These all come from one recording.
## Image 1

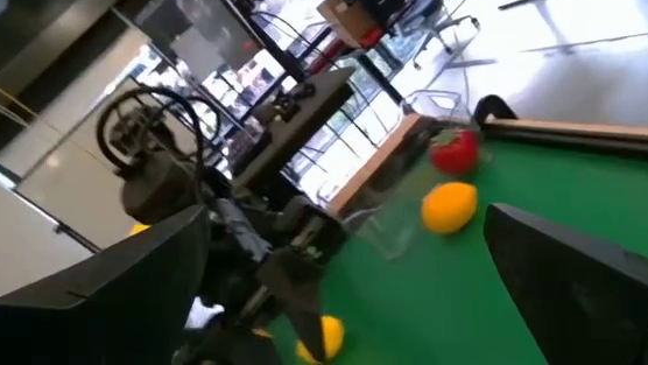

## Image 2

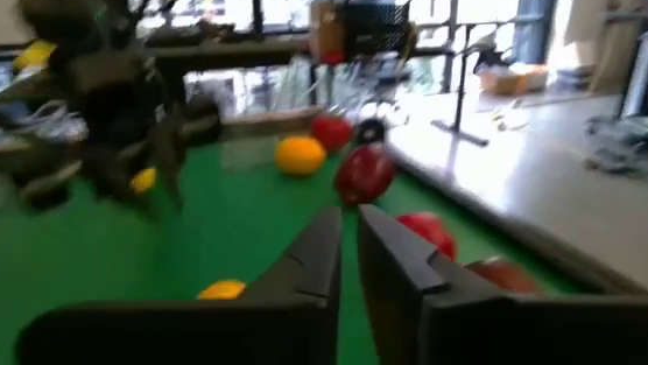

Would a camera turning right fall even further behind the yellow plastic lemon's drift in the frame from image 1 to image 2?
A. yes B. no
A

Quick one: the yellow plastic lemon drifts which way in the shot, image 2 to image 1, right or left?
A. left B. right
B

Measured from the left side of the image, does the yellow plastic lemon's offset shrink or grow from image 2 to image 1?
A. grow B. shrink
A

